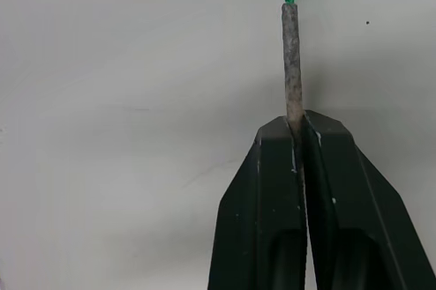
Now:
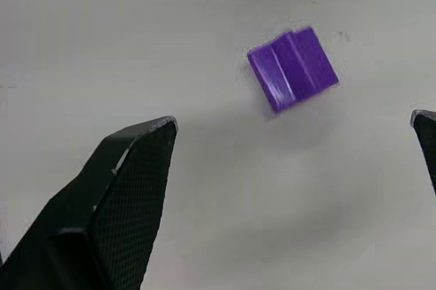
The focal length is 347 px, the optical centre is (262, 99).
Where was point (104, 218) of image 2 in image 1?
on the gripper
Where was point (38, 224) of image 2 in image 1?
on the gripper
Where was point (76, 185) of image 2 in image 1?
on the gripper
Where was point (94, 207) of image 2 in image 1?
on the gripper
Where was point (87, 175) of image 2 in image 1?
on the gripper
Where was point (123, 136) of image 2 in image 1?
on the gripper
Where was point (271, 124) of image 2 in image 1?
hidden
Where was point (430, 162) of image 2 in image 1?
on the gripper
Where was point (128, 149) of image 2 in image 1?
on the gripper
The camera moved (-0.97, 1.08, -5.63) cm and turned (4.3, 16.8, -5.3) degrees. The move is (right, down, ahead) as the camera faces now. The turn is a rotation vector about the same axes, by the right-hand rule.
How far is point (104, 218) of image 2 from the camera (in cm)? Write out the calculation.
In image 1: it moves with the camera, so can't triangulate
Estimated depth: about 5.9 cm
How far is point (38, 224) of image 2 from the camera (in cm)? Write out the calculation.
In image 1: it moves with the camera, so can't triangulate
Estimated depth: about 5.6 cm
